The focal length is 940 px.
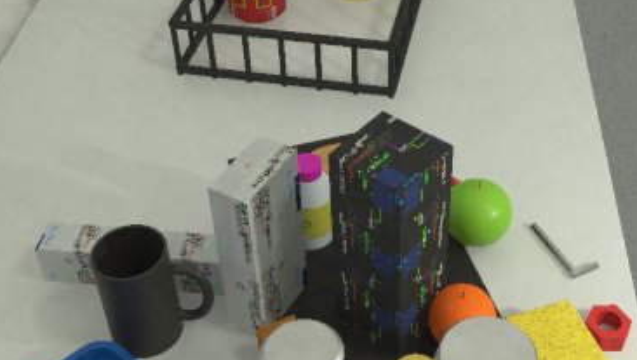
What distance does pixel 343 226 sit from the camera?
0.82 metres

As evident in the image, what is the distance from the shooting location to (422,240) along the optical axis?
0.81 meters

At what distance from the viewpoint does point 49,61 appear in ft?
4.14

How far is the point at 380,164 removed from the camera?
76.7 cm

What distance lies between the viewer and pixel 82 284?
97.7 cm

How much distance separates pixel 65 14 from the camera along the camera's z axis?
1.34m

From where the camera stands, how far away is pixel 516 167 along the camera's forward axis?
107.0 cm

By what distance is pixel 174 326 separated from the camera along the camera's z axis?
2.970 feet

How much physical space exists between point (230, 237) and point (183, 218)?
0.22 metres

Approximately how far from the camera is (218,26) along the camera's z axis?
1.16 meters

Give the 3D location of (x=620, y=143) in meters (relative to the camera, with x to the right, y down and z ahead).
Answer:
(0.781, -0.092, 2.384)

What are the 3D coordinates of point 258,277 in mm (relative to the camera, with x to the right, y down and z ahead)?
(-52, 86, 855)

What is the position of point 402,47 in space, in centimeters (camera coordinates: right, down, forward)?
(11.1, -17.4, 122.9)
